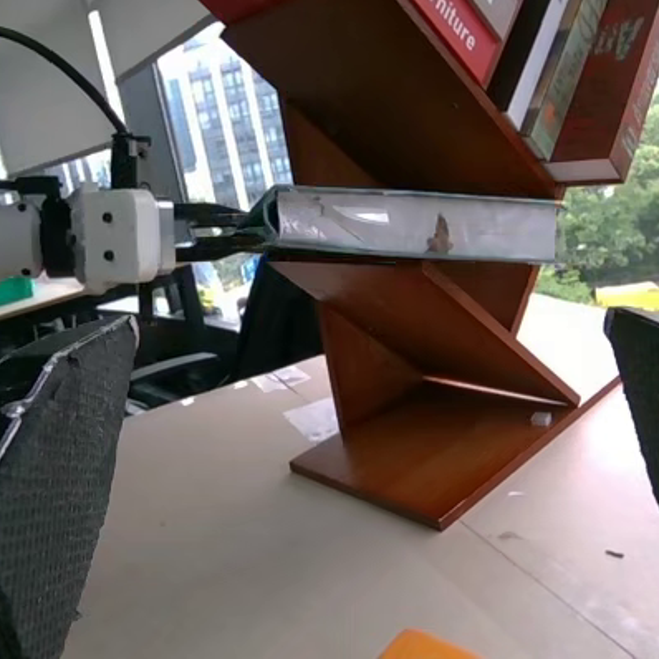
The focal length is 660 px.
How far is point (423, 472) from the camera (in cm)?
43.4
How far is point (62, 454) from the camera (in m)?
0.07
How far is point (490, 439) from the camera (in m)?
0.45
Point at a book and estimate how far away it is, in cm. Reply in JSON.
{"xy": [416, 222], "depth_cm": 35.8}
